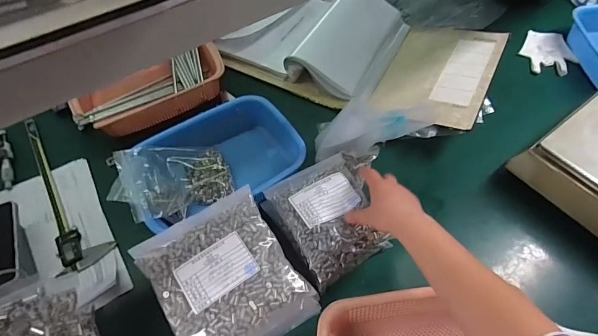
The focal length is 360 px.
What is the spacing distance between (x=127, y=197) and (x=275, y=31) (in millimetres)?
562

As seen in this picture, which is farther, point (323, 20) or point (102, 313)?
point (323, 20)

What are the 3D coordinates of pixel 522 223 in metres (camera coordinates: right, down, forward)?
(0.398, 0.099, 0.607)

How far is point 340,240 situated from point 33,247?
516 mm

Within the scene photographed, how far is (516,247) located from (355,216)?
0.29 meters

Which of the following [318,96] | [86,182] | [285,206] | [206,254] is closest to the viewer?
[206,254]

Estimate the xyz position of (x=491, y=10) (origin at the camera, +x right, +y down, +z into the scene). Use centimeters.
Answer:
(56.4, -46.1, 101.1)

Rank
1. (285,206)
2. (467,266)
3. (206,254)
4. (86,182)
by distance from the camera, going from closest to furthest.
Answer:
1. (467,266)
2. (206,254)
3. (285,206)
4. (86,182)

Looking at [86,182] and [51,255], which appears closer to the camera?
[51,255]

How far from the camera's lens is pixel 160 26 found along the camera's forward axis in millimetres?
217

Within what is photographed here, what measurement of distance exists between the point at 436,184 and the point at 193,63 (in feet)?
1.95

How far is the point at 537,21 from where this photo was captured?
972 mm

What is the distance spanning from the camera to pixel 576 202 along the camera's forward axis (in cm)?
54.7

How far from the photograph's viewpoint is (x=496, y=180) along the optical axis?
66.4 cm

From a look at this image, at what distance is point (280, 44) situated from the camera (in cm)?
90.0

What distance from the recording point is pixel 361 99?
755 millimetres

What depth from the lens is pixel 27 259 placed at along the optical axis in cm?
62.8

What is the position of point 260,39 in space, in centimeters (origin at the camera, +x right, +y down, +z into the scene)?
(-9.4, -32.2, 91.5)

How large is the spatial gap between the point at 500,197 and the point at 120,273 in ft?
2.23

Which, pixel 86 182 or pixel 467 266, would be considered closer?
pixel 467 266

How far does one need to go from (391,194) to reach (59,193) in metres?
0.61

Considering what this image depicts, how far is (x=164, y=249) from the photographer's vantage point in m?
0.54

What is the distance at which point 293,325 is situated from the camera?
0.53m
